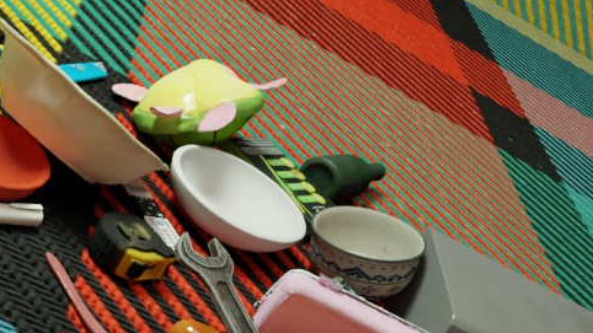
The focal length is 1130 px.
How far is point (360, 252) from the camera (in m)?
1.103
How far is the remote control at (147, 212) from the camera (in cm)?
105.1
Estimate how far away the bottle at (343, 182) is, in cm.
133.4
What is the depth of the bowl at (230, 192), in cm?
111.1
